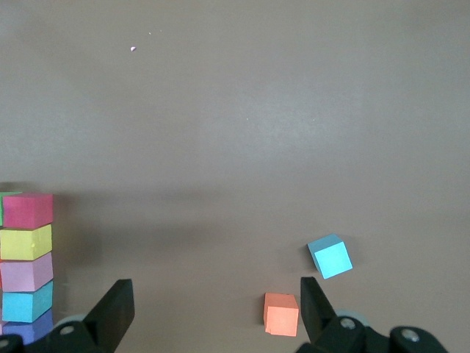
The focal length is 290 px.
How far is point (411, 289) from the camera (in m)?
0.618
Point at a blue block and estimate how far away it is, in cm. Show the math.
Pixel: (328, 251)
Edges: (323, 238), (337, 273)
Span in the image = sqrt((337 - 323)^2 + (273 - 238)^2) = 38 px
Actual span: about 7.4 cm
Depth = focal length * actual span / span in the image = 290 * 7.4 / 38 = 56.5 cm
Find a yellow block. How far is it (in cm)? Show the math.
Pixel: (28, 245)
Edges: (25, 230), (26, 260)
Span in the image = sqrt((26 - 25)^2 + (260 - 230)^2) = 30 px
Actual span: about 5.9 cm
Depth = focal length * actual span / span in the image = 290 * 5.9 / 30 = 57.0 cm
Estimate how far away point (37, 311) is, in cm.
57.4
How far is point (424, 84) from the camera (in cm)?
57.9
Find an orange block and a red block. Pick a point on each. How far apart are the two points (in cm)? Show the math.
Orange block: pixel (281, 308), depth: about 56.9 cm
Red block: pixel (26, 211), depth: about 54.1 cm
Offset in the image plane: about 53.2 cm
Depth offset = 56.9 - 54.1 = 2.8 cm
Distance = sqrt(offset in the image plane^2 + depth offset^2) = sqrt(53.2^2 + 2.8^2) = 53.3 cm
